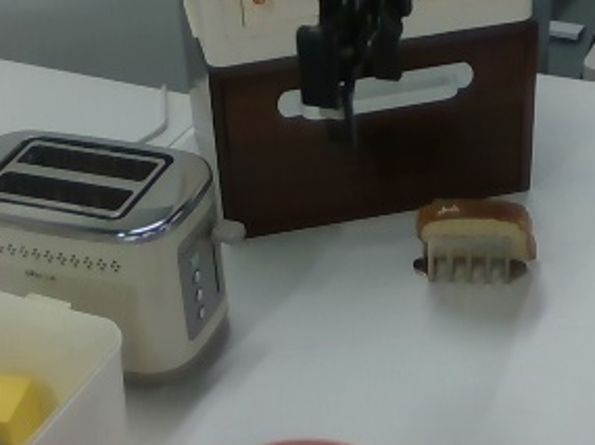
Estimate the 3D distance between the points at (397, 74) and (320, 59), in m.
0.137
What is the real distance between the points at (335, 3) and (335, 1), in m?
0.002
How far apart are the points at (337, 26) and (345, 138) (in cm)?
8.8
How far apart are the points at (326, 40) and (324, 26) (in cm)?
1.8
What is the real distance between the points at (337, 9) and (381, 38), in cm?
10.7
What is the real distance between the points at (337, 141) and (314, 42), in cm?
9.0
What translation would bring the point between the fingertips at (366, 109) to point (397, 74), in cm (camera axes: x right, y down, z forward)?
2.7, -2.9, 2.1
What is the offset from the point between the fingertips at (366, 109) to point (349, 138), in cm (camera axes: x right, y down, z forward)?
-1.6, 2.4, -4.0
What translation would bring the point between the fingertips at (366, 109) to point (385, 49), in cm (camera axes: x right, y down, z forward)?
1.6, -4.8, 1.3
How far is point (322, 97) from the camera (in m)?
0.893
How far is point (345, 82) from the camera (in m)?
0.904
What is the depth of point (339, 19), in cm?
88.6
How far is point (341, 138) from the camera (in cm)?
92.7
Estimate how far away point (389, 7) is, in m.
0.936
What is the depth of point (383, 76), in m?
1.002
